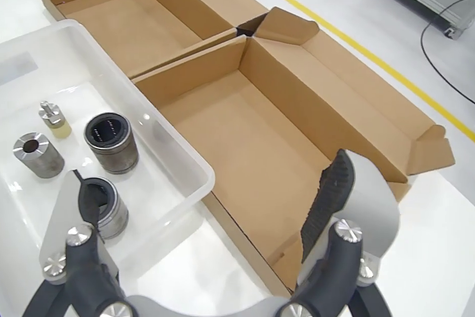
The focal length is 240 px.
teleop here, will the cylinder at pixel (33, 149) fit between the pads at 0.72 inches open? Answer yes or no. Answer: no
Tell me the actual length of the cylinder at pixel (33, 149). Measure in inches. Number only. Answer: 2.4
